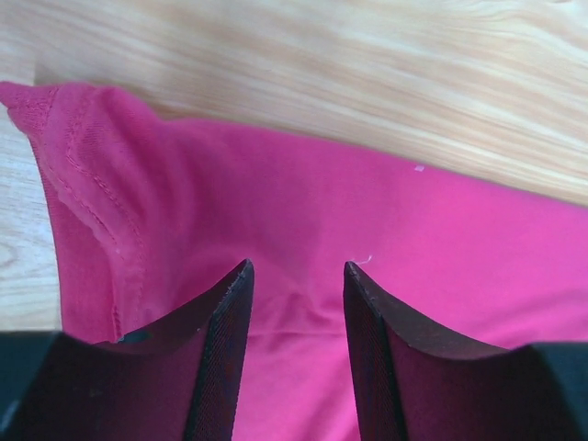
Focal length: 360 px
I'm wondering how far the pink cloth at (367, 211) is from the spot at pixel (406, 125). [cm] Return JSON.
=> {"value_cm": 5}
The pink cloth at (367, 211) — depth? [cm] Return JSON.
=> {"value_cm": 18}
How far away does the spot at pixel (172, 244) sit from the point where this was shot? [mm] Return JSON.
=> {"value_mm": 146}
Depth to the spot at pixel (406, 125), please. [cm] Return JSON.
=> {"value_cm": 17}
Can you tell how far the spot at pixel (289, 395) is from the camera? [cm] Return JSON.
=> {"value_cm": 20}
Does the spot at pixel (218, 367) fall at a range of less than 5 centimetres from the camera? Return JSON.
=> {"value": false}
